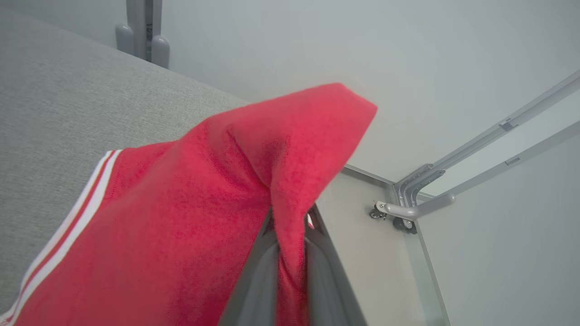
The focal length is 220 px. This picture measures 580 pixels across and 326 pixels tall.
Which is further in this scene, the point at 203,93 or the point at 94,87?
the point at 203,93

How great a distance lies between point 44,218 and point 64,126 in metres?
0.094

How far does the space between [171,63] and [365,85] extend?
517 millimetres

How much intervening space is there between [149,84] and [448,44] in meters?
0.622

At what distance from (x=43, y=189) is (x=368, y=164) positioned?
0.861 metres

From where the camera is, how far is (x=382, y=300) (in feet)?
2.290

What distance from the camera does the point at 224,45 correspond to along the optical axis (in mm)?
534

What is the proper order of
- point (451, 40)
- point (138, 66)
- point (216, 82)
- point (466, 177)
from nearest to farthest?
point (138, 66), point (451, 40), point (216, 82), point (466, 177)

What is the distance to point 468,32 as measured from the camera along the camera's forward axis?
47.8 cm

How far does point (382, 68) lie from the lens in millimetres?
558

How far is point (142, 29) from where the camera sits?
1.658 feet

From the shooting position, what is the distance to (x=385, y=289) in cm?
72.7

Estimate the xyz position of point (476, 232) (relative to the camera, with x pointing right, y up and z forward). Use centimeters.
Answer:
(53.3, -14.7, 62.1)

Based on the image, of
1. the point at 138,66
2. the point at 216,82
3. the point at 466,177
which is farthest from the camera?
the point at 466,177

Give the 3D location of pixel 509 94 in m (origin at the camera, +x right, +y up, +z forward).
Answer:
(0.602, 0.238, 0.585)

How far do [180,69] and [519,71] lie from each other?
34.34 inches

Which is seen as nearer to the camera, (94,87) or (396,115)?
(94,87)

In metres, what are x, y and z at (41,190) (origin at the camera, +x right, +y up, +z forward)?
(-0.200, -0.008, 0.172)

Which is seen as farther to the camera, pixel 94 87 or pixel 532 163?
pixel 532 163

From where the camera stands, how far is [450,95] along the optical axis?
0.605 metres

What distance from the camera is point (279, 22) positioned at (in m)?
0.490

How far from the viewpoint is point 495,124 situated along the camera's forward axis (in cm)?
66.7

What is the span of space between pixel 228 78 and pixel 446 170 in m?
0.836
